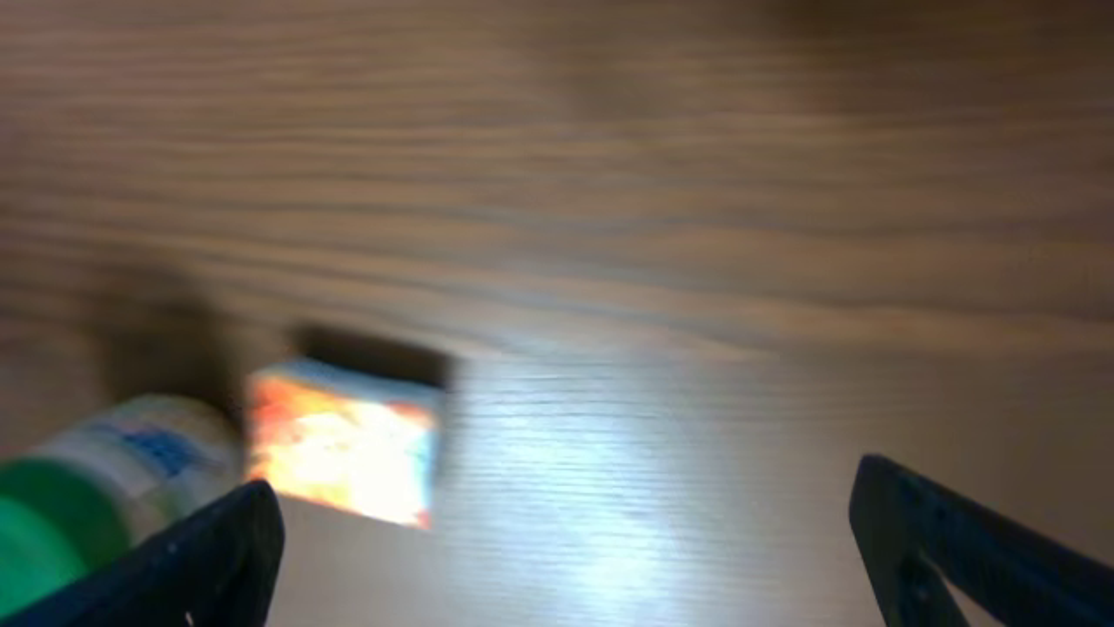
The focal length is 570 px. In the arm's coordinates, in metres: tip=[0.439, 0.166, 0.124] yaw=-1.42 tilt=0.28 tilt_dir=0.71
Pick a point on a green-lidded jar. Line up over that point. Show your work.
Green-lidded jar: at (145, 462)
Where the gripper would land: (604, 336)
Gap right in the image ~ -0.169 m
Gap up in the image ~ -0.044 m
Image right, in the arm's axes = (cos(yaw), sin(yaw)) = (cos(-1.42), sin(-1.42)) = (0.150, -0.989)
Image up, in the arm's axes = (-sin(yaw), cos(yaw)) = (0.989, 0.150)
Move = gap right * image right + gap up * image up = -0.169 * (0.150, -0.989) + (-0.044) * (0.989, 0.150) = (-0.069, 0.161) m
Target = tip + move = (0.439, 0.166) + (-0.069, 0.161) = (0.370, 0.327) m
Distance to move = sqrt((-0.069)**2 + 0.161**2) = 0.175 m
Already lined up (within 0.02 m)? 0.175 >= 0.02, so no
